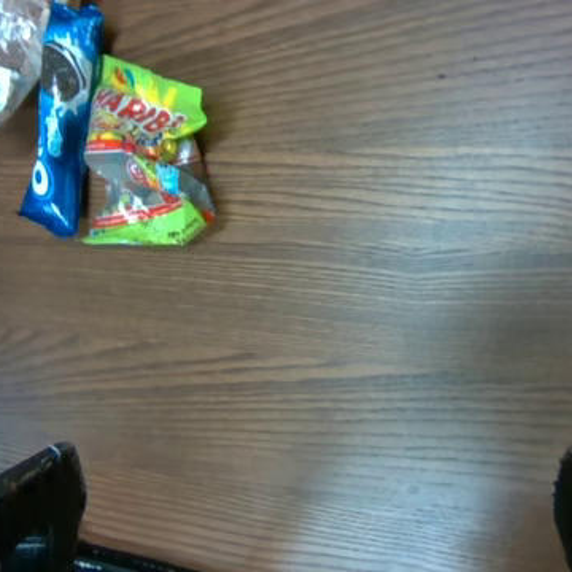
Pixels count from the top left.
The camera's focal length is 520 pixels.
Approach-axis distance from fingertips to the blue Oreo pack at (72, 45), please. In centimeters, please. 39 centimeters
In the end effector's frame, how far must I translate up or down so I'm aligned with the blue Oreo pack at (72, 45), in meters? 0.08 meters up
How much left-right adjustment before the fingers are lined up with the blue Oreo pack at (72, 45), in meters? 0.20 meters left
